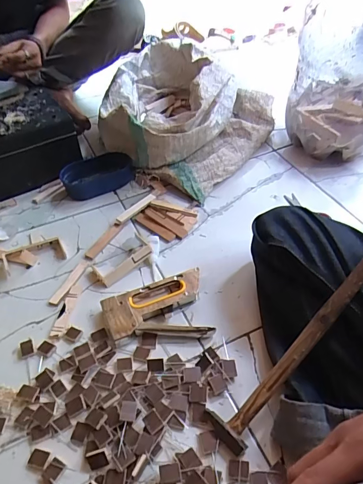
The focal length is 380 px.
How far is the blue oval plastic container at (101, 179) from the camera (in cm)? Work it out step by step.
Edge pixels: (63, 185), (132, 162)
Actual span ≈ 16.5 cm
Span in the image = √((132 - 63)² + (185 - 162)²) = 73 px
Depth = focal length · actual span / span in the image = 380 · 16.5 / 73 = 85.9 cm
